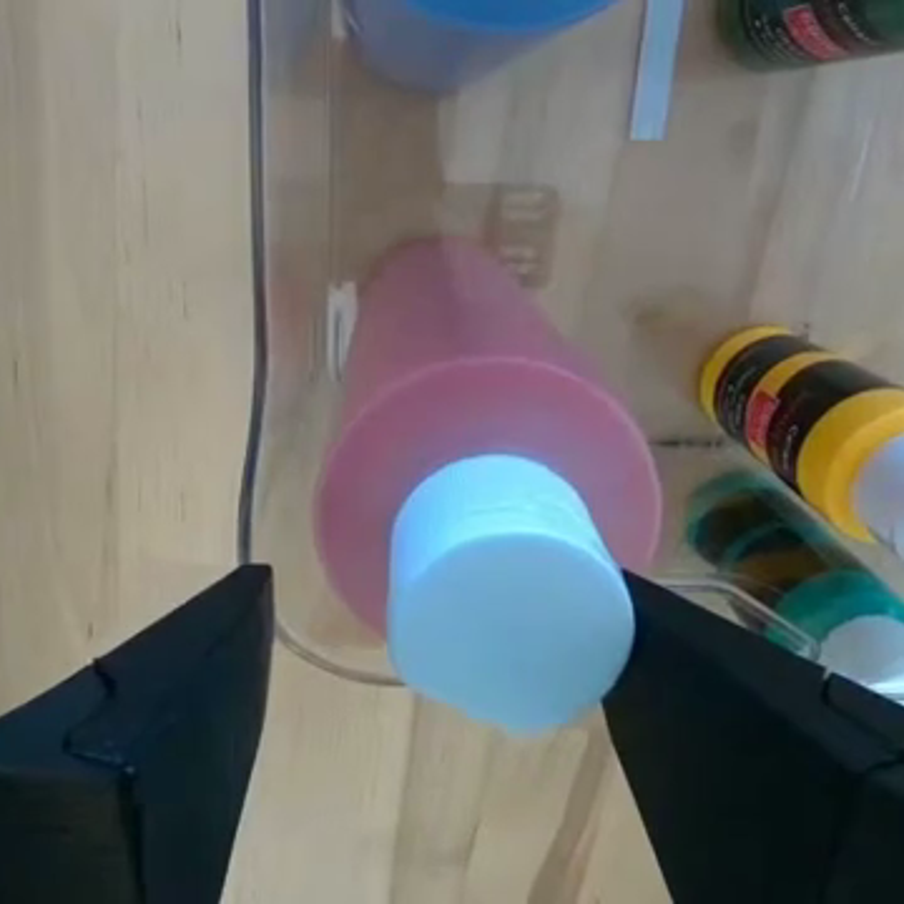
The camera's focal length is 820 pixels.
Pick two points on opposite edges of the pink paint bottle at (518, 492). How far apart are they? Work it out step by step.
Real size ≈ 4.7 cm
Endpoints: (331, 450), (659, 524)
Apparent size = √((659 - 331)² + (524 - 450)²) = 336 px
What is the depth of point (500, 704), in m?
0.091
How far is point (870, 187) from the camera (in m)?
0.226
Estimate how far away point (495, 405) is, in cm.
10.8
